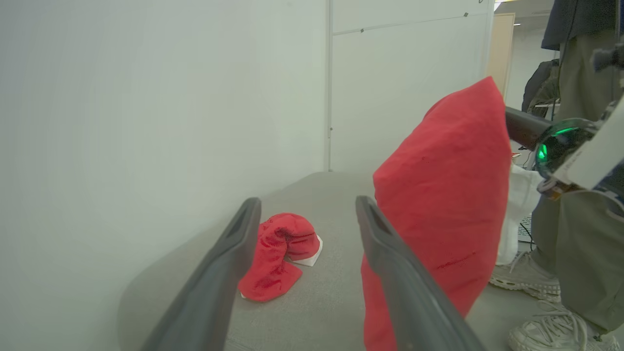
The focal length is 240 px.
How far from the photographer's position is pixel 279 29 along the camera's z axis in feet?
3.376

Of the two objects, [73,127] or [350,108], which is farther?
[350,108]

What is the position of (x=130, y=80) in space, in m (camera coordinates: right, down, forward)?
(-0.449, -0.257, 0.557)

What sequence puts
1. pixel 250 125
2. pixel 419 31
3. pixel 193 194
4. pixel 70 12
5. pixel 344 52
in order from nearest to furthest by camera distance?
pixel 70 12
pixel 193 194
pixel 250 125
pixel 419 31
pixel 344 52

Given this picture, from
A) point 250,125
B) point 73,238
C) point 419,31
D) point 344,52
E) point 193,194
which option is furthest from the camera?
point 344,52

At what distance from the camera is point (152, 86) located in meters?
0.607

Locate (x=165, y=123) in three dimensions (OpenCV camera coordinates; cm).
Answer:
(-42.3, -17.8, 66.4)

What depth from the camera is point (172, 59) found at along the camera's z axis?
2.103 ft

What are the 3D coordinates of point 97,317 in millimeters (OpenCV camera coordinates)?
(-562, 340, 577)

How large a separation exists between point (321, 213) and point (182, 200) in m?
0.461

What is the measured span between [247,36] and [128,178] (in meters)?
0.652

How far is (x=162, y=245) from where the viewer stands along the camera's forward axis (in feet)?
2.387

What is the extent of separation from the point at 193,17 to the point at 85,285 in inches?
30.42

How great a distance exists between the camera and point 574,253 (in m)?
0.524

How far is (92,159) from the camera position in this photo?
0.521 meters

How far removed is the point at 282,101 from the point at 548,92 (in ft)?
8.354

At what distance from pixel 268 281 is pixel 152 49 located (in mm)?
641

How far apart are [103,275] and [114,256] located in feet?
0.168

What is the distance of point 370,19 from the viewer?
128.5 centimetres

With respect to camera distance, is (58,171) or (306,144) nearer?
(58,171)

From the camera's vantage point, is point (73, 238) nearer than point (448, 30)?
Yes

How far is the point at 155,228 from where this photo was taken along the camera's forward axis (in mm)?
697

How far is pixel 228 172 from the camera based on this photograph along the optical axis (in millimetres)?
931
